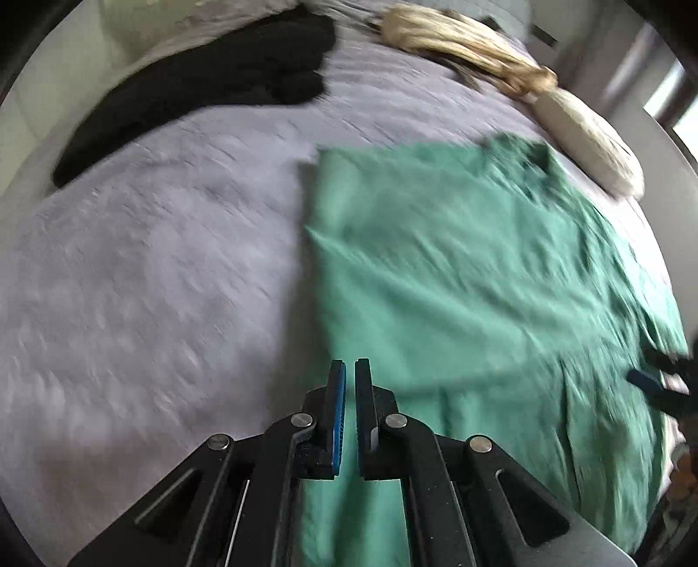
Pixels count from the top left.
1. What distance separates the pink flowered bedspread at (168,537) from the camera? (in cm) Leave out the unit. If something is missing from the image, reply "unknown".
unknown
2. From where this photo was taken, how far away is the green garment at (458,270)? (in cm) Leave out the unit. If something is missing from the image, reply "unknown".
19.3
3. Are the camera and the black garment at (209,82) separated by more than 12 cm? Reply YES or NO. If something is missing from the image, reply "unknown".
YES.
